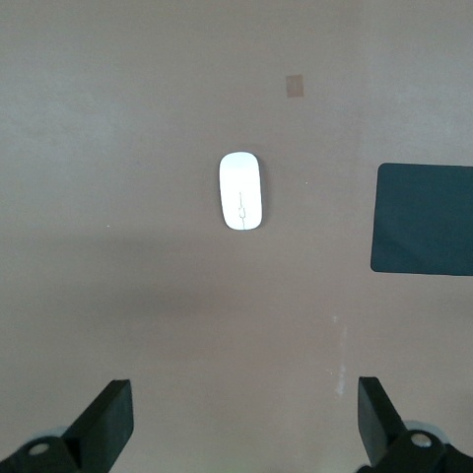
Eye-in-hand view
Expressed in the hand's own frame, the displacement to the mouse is 0.034 m to the left, 0.097 m up and 0.403 m forward.
